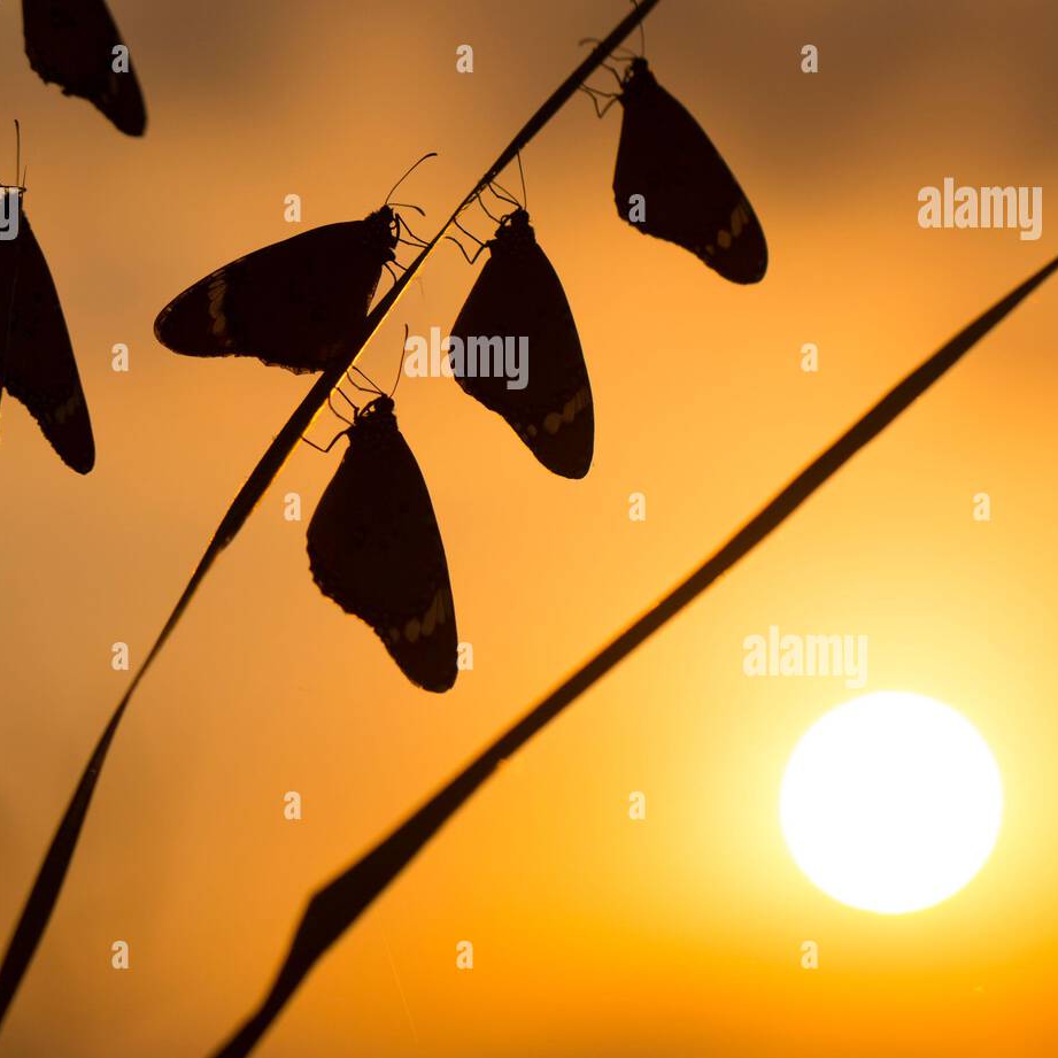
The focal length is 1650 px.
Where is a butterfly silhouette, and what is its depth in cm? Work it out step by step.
Location: (386, 548)
Endpoints: (357, 415), (424, 689)
Size in the image = √((424 − 357)² + (689 − 415)²) = 282 px
True size ≈ 3.6 cm
Depth = focal length × true size / size in the image = 1650 × 3.6 / 282 = 21.1 cm
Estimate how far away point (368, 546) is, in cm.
21.3
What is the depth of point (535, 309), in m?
0.224
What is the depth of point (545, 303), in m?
0.225
